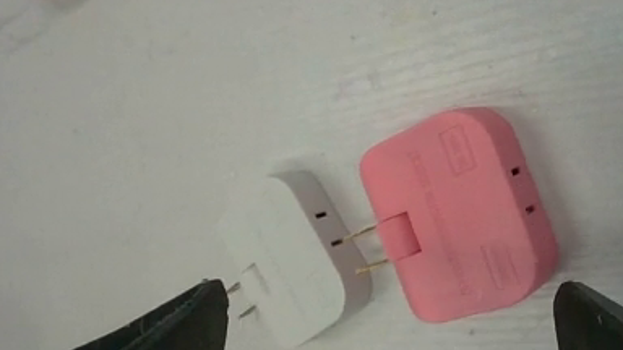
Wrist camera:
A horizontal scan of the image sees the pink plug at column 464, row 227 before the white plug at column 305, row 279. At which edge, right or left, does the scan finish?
left
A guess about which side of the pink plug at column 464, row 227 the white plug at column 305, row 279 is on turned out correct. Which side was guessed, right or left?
left
